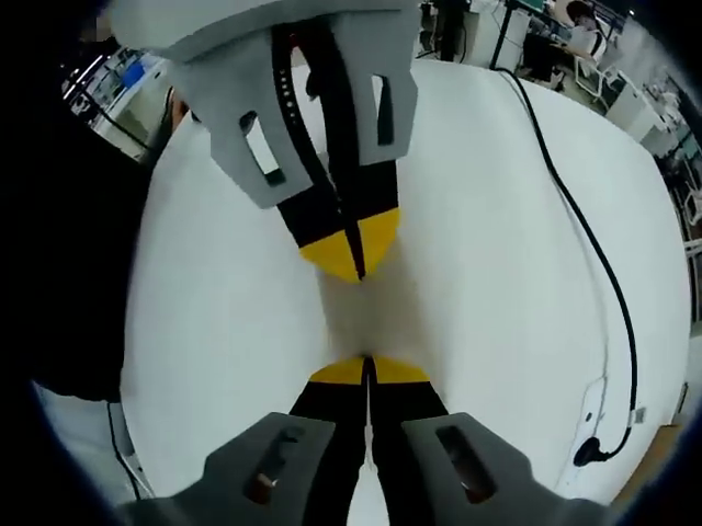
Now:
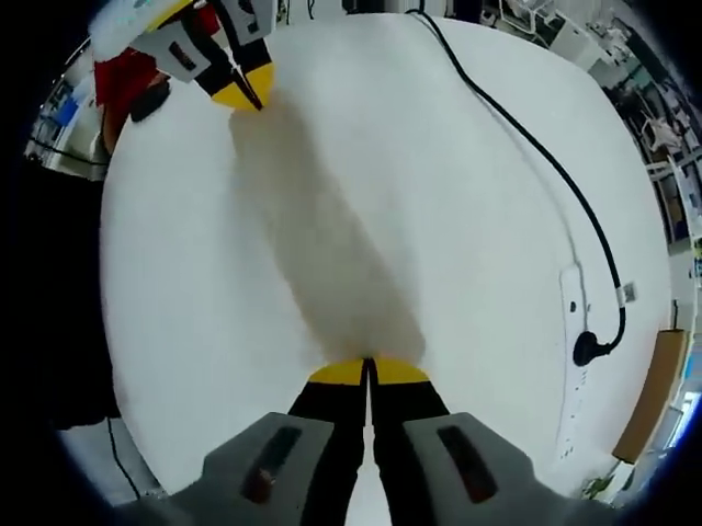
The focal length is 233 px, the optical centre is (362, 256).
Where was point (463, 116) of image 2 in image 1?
[541, 212]
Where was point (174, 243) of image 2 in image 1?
[218, 284]
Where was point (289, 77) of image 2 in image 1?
hidden
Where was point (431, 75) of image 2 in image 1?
[515, 153]
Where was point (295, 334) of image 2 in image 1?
hidden
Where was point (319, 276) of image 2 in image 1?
hidden
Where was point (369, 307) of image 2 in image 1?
hidden
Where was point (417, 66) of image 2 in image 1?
[502, 139]
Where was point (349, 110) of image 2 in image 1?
[430, 185]
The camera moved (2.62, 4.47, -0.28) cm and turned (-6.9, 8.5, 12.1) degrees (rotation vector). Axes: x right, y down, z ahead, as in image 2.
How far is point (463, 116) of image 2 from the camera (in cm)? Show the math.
Same point in image 1: (541, 212)
Lens distortion: too large to triangulate
Depth ≈ 18.3 cm
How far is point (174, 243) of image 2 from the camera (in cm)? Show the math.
Same point in image 1: (218, 284)
Lens distortion: too large to triangulate
Depth ≈ 16.1 cm
